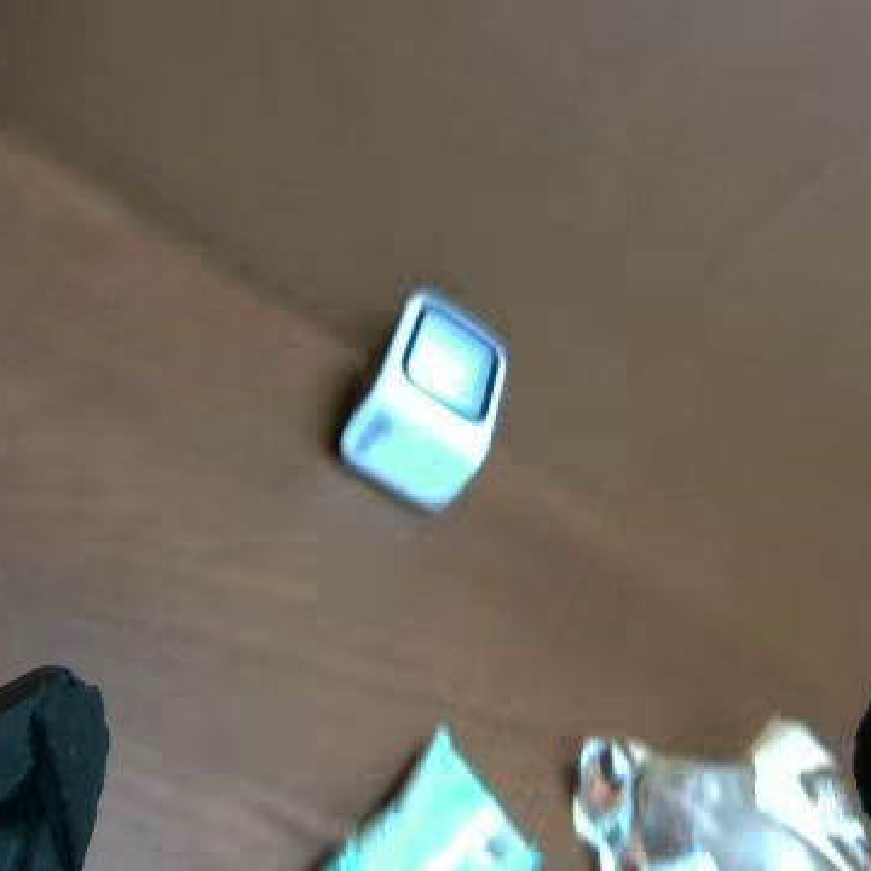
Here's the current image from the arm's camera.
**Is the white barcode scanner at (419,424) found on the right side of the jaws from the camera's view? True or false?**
false

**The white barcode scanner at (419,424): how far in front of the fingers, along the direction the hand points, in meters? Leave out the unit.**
0.389

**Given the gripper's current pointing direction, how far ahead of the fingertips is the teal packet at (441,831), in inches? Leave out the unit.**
6.4

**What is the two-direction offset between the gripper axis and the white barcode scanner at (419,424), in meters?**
left by 0.035; down by 0.144

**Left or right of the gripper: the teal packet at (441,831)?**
left

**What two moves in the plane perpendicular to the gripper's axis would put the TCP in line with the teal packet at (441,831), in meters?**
left by 0.014; down by 0.236

